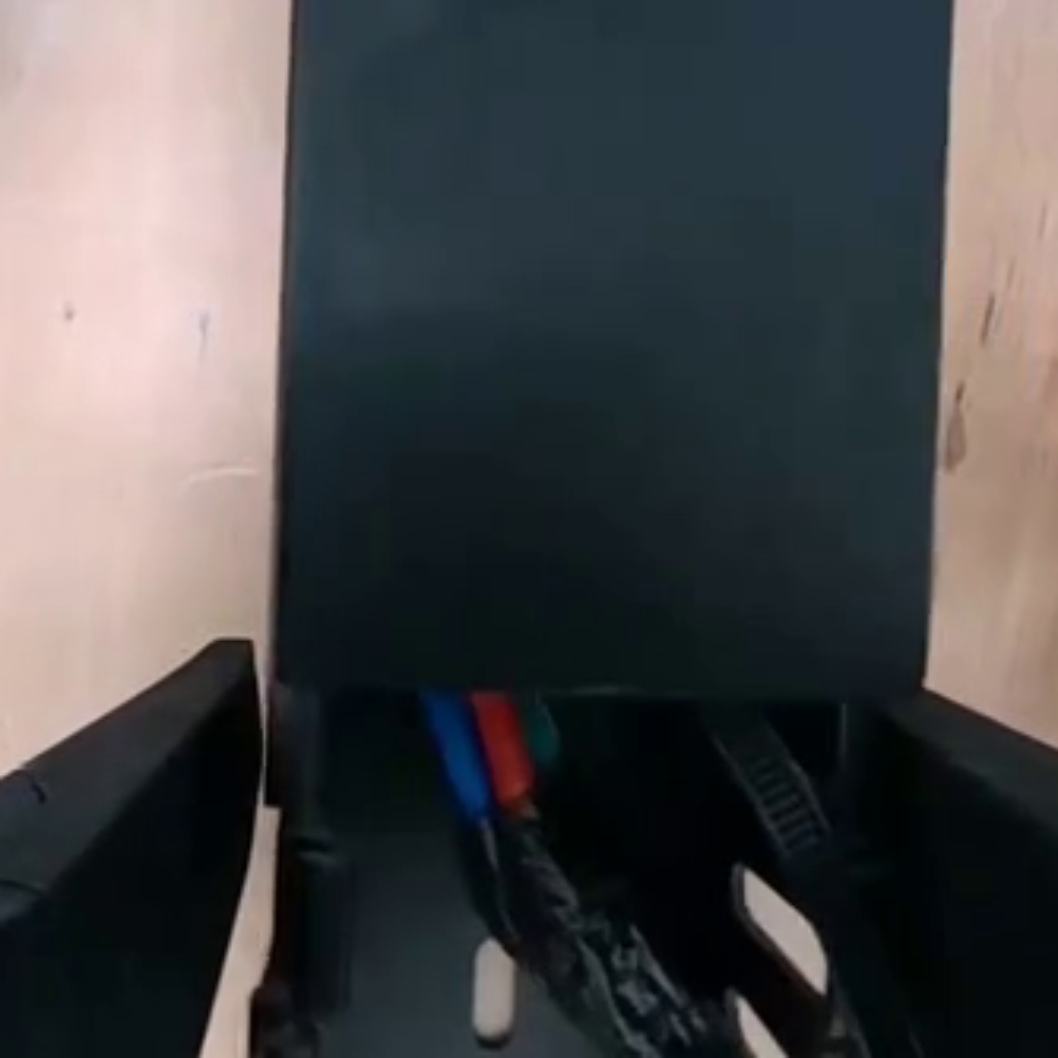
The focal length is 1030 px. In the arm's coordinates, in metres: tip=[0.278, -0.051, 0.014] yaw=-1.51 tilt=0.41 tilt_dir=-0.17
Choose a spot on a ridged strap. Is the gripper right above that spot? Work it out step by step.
Ridged strap: at (774, 796)
Going straight down, the gripper lands at: (543, 702)
Error right in the picture ≈ 0.016 m
Error up in the picture ≈ -0.005 m
Picture right, in the arm's axes = (cos(yaw), sin(yaw)) = (cos(-1.51), sin(-1.51)) = (0.061, -0.998)
Picture up, in the arm's axes = (-sin(yaw), cos(yaw)) = (0.998, 0.061)
Move = error right × picture right + error up × picture up = 0.016 × (0.061, -0.998) + (-0.005) × (0.998, 0.061) = (-0.004, -0.016) m
Target = tip + move = (0.278, -0.051) + (-0.004, -0.016) = (0.274, -0.067) m
Distance to move = √((-0.004)² + (-0.016)²) = 0.016 m
Lined up (within 0.02 m)? 0.016 < 0.02, so yes
